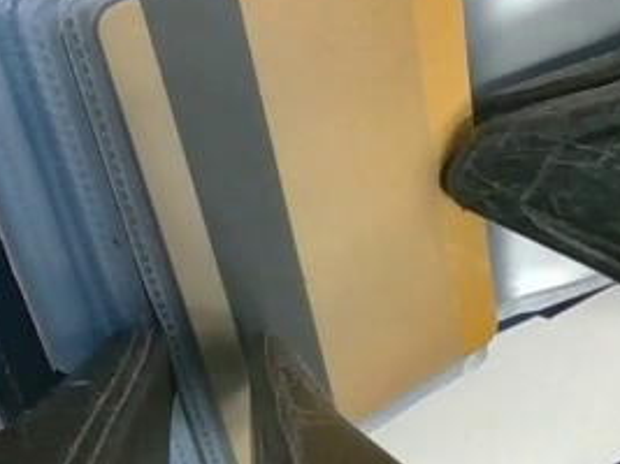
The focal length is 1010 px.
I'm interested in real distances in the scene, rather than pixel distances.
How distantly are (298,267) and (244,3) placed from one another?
0.139ft

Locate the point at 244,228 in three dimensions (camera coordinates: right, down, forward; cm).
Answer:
(-1.0, -0.1, 14.6)

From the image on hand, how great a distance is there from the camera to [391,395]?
17.4 centimetres

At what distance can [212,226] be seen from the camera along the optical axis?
14.3 cm

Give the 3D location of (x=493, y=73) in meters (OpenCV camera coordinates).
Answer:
(0.029, -0.026, 0.164)

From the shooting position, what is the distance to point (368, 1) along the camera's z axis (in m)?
0.142

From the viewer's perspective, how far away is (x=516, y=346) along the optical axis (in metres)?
0.212

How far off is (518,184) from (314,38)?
0.042 metres

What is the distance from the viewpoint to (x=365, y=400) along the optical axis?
17.1cm

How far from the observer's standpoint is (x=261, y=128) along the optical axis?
140 mm

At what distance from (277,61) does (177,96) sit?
1.5 cm

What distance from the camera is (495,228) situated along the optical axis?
0.582 ft

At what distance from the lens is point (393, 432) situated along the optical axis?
0.666 ft

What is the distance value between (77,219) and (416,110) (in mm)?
54

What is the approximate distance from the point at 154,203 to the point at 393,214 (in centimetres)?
4.1

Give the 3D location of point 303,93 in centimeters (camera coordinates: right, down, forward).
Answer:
(-0.1, -1.9, 14.2)

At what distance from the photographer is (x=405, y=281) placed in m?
0.166

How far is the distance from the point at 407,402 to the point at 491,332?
0.020 m
